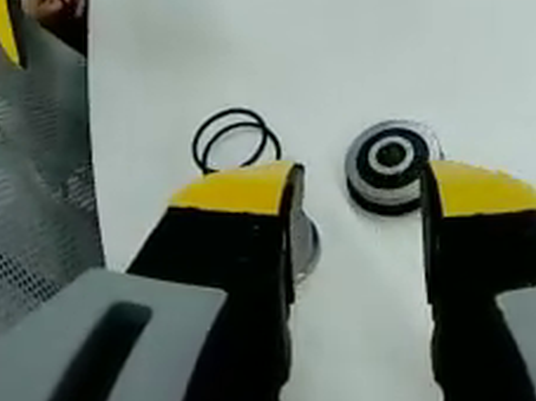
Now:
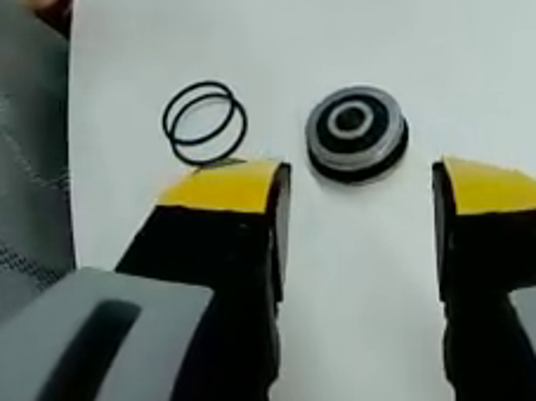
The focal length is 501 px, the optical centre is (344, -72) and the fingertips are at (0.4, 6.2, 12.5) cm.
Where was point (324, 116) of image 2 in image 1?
[364, 151]
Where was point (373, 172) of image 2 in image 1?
[412, 205]
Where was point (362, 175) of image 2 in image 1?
[402, 210]
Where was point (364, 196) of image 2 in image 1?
[403, 229]
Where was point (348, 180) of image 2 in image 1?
[388, 213]
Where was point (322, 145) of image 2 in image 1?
[362, 179]
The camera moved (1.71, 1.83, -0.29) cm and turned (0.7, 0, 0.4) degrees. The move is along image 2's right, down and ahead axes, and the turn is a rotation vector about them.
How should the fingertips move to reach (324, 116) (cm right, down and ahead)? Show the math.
Same point in image 1: (364, 151)
Lens distortion: too large to triangulate
Depth by eye: about 20.3 cm
Right of the camera: about -0.9 cm
Down from the camera: about 8.0 cm
From the fingertips = (right, down, depth) - fingertips = (-0.9, 8.0, 20.3) - (0.4, 6.2, 12.5) = (-1.3, 1.8, 7.8) cm
Between the fingers? no
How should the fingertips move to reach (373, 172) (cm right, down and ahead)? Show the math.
Same point in image 1: (412, 205)
Lens distortion: too large to triangulate
Depth by eye: about 18.4 cm
Right of the camera: about 1.2 cm
Down from the camera: about 9.8 cm
From the fingertips = (right, down, depth) - fingertips = (1.2, 9.8, 18.4) - (0.4, 6.2, 12.5) = (0.8, 3.6, 5.9) cm
Between the fingers? no
